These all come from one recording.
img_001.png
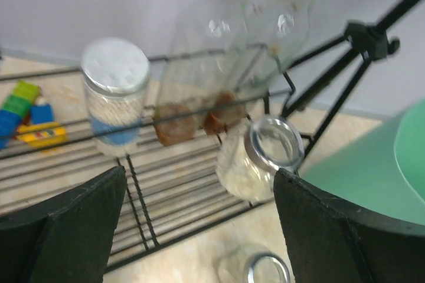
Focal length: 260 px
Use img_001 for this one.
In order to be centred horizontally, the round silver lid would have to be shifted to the right.
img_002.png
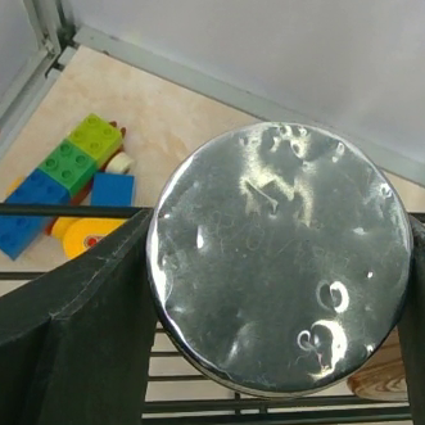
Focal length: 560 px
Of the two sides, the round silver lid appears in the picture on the right.
